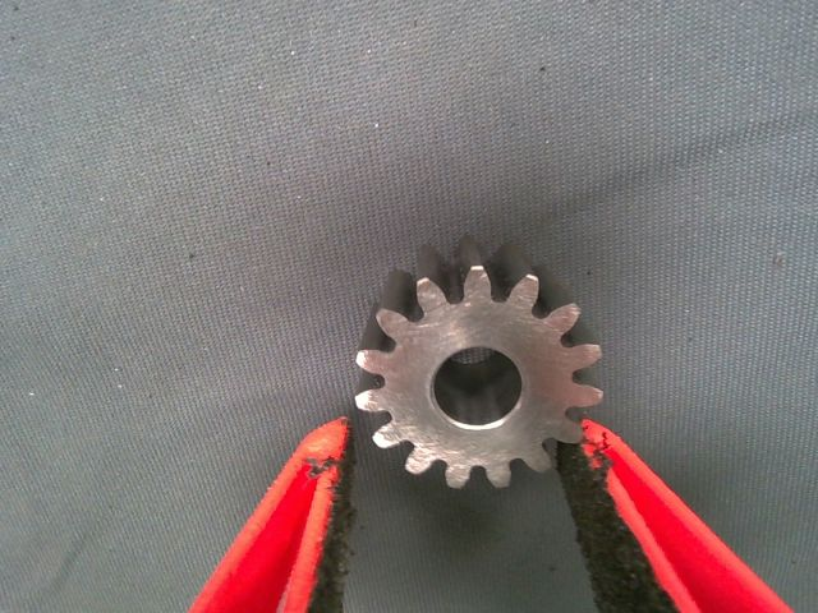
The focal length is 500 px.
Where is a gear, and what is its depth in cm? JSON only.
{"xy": [473, 370], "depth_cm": 9.5}
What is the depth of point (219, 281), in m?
0.10
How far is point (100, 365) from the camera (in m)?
0.11
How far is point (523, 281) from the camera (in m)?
0.07
